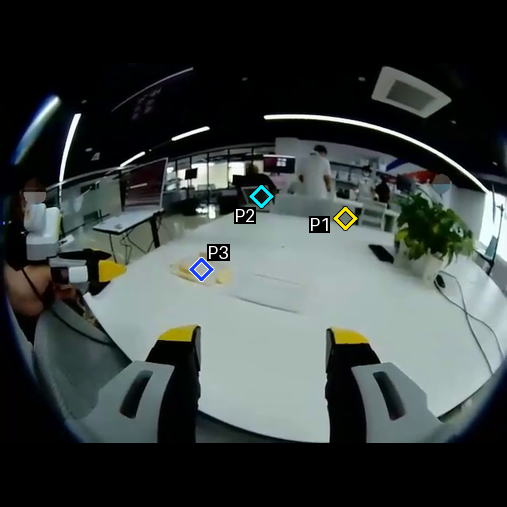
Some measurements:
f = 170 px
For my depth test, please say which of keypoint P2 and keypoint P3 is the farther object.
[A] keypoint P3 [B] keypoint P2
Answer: [B]
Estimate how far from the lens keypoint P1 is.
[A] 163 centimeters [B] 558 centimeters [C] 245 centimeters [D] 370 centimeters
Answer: [C]
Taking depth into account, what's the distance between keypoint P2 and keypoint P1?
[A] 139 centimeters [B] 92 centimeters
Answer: [A]
